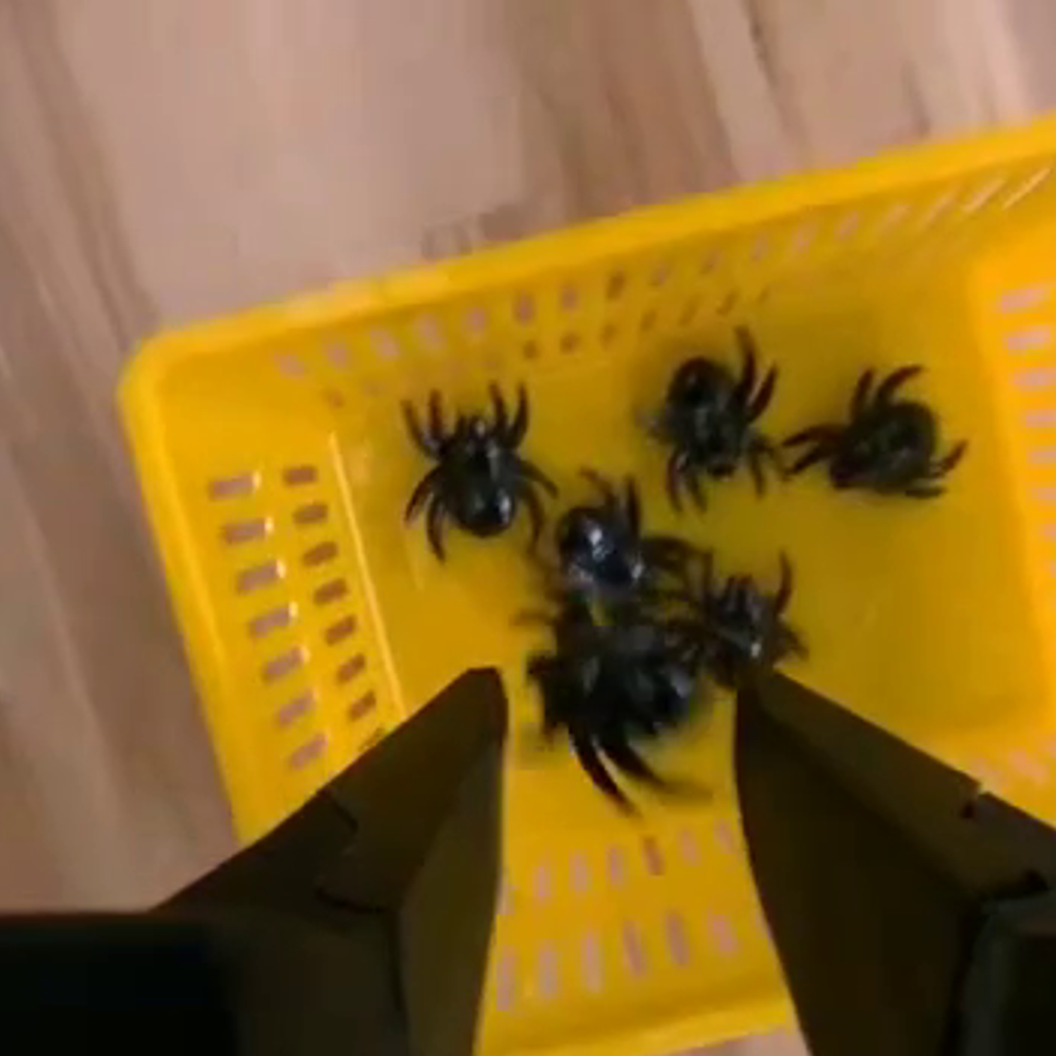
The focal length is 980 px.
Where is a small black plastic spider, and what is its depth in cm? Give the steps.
Position in the image: (876, 449)
Endpoints: (851, 414), (924, 498)
Apparent size = √((924 - 851)² + (498 - 414)²) = 111 px
Actual size ≈ 2.1 cm
Distance from the camera = focal length · actual size / apparent size = 980 · 2.1 / 111 = 18.5 cm
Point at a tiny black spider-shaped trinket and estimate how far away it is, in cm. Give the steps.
Position in the image: (618, 558)
Endpoints: (561, 515), (678, 577)
Apparent size = √((678 - 561)² + (577 - 515)²) = 132 px
Actual size ≈ 2.5 cm
Distance from the camera = focal length · actual size / apparent size = 980 · 2.5 / 132 = 18.6 cm
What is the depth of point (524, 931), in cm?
16.1
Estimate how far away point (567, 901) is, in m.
0.17
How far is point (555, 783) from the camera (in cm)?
18.8
